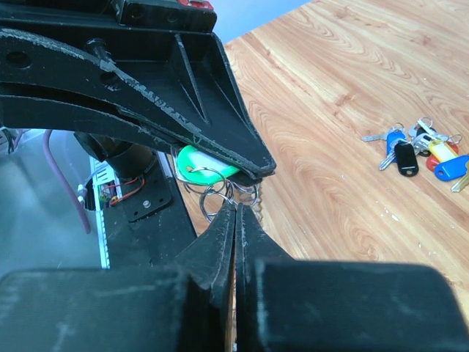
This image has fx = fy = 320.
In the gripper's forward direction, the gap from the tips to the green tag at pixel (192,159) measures 2cm.
